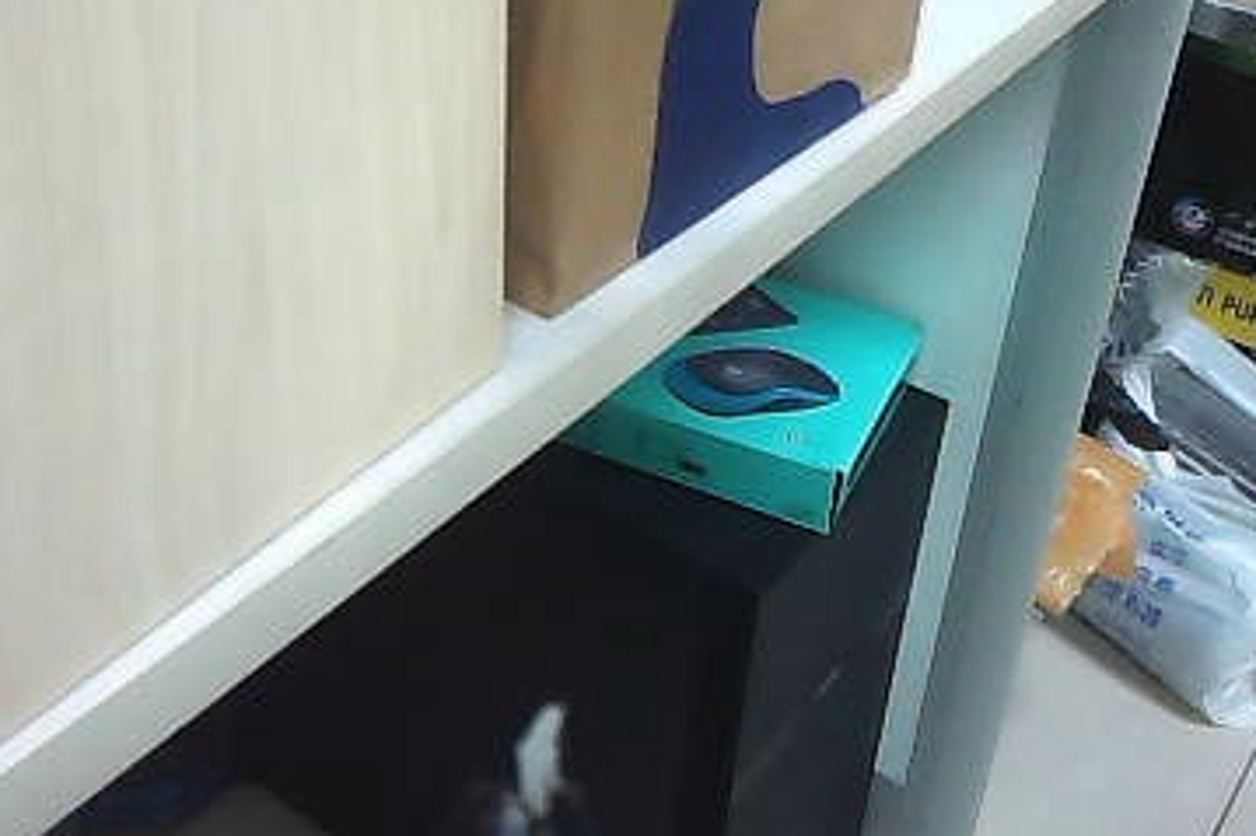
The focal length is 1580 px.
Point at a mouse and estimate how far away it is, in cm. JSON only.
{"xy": [722, 379], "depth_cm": 85.4}
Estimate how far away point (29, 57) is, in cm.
25.4
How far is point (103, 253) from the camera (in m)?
0.28
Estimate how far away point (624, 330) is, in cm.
44.6
